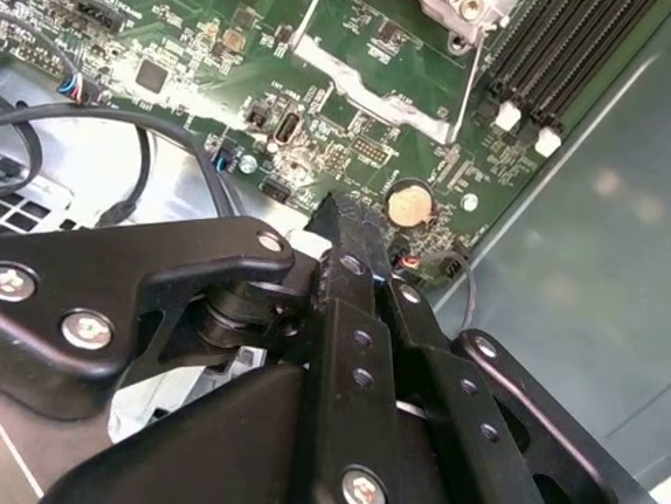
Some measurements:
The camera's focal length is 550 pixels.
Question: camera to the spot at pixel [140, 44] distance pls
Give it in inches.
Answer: 8.4in

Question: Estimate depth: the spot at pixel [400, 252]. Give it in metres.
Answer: 0.247m

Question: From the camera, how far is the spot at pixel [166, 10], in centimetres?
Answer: 20.8cm

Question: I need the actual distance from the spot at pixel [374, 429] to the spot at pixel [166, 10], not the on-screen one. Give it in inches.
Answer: 7.6in

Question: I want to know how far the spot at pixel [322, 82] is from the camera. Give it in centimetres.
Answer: 22.3cm

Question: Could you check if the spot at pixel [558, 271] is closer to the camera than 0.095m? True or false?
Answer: False

